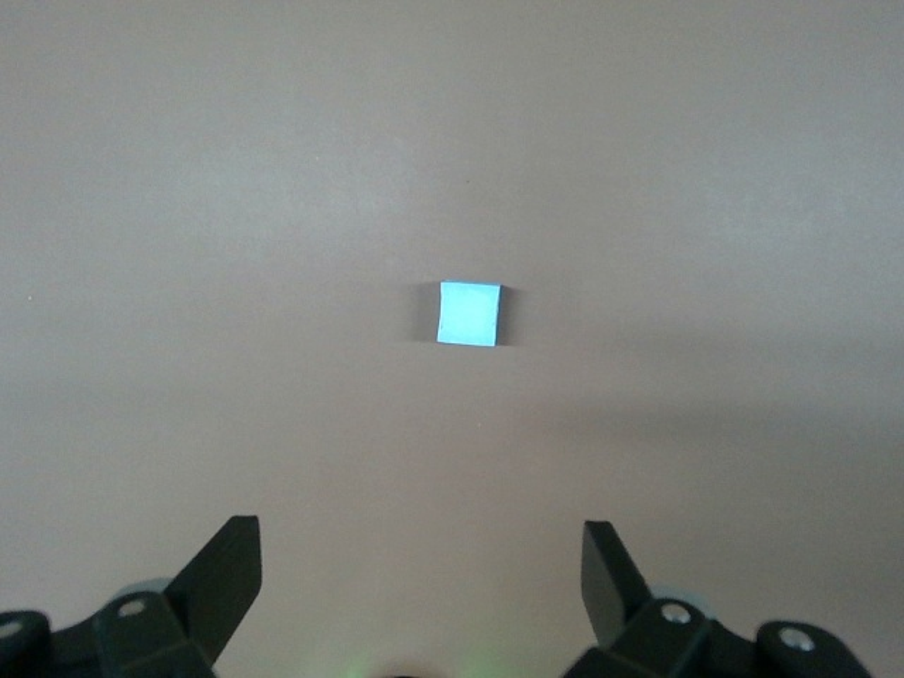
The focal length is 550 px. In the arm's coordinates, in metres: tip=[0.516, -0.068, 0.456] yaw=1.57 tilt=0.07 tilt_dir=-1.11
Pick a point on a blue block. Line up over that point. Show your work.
Blue block: pixel (472, 312)
Where the gripper would land: (473, 351)
Error right in the image: about 0.001 m
Error up in the image: about 0.044 m
Image right, in the arm's axes = (cos(yaw), sin(yaw)) = (cos(1.57), sin(1.57)) = (0.001, 1.000)
Image up, in the arm's axes = (-sin(yaw), cos(yaw)) = (-1.000, 0.001)
Move = error right * image right + error up * image up = 0.001 * (0.001, 1.000) + 0.044 * (-1.000, 0.001) = (-0.044, 0.001) m
Target = tip + move = (0.516, -0.068) + (-0.044, 0.001) = (0.472, -0.067) m
Length of the move = sqrt((-0.044)^2 + 0.001^2) = 0.044 m
Lined up already (within 0.02 m)? 0.044 >= 0.02, so no
